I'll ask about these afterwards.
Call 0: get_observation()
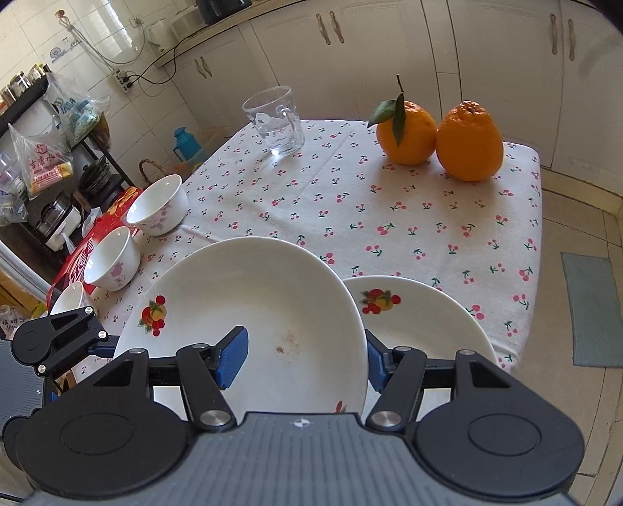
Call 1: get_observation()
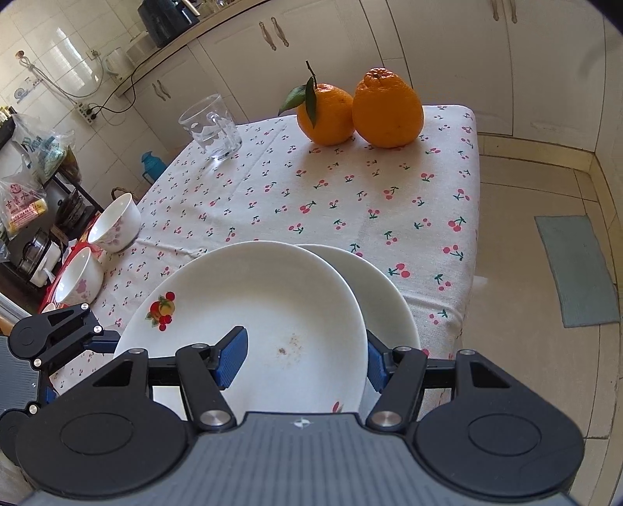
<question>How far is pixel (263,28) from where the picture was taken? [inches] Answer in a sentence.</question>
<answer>The image puts pixel (263,28) at a depth of 33.2 inches.</answer>
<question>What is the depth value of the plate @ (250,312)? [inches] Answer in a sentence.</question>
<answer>The plate @ (250,312) is at a depth of 7.1 inches.</answer>
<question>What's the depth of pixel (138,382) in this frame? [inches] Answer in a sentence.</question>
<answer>The depth of pixel (138,382) is 2.6 inches.</answer>
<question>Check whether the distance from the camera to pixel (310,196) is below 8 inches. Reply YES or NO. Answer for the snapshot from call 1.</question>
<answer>NO</answer>
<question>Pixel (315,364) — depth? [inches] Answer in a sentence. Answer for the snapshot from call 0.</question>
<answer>Pixel (315,364) has a depth from the camera of 5.7 inches.</answer>
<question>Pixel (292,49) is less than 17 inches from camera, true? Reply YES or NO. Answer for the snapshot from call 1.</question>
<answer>NO</answer>
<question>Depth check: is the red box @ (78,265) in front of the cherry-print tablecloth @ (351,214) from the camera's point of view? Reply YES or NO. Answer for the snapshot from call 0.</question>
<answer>NO</answer>
